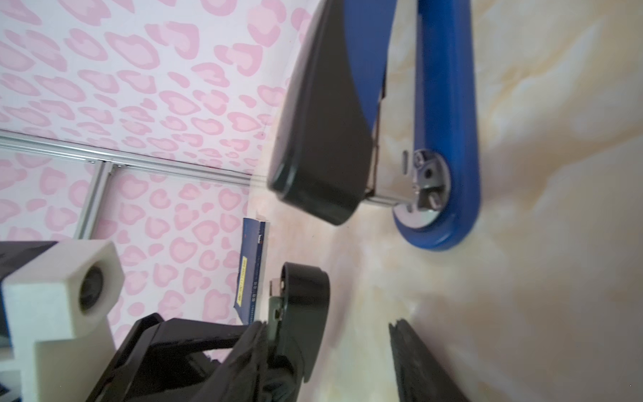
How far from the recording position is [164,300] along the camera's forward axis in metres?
0.685

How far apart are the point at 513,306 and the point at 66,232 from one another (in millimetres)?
912

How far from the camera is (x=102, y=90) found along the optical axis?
48.8 cm

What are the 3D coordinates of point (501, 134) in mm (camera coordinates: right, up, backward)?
(57, 20, -74)

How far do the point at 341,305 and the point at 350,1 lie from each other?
14.4 centimetres

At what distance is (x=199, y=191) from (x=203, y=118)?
301mm

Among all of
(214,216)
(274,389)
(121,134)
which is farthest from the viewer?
(214,216)

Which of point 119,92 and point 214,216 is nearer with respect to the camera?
point 119,92

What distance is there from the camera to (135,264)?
67.7cm

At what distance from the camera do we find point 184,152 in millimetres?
705

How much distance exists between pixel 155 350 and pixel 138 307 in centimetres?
67.0

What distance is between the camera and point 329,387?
0.509ft

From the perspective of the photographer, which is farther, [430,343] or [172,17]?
[172,17]

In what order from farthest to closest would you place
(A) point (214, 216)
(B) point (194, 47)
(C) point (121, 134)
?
1. (A) point (214, 216)
2. (C) point (121, 134)
3. (B) point (194, 47)

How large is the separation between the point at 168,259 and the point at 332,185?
2.629 ft

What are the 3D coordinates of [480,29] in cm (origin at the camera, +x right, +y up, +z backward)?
(5.8, 5.8, -8.5)

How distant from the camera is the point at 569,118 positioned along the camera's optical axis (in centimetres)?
5.9

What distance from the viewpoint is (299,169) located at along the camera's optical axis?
6.1 centimetres

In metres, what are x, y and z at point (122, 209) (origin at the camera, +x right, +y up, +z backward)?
(-0.564, -0.021, -0.694)

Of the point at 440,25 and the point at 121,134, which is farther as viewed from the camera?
the point at 121,134

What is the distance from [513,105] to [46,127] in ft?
2.994

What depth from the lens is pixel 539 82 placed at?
66 millimetres

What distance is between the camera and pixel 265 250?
1.319 feet
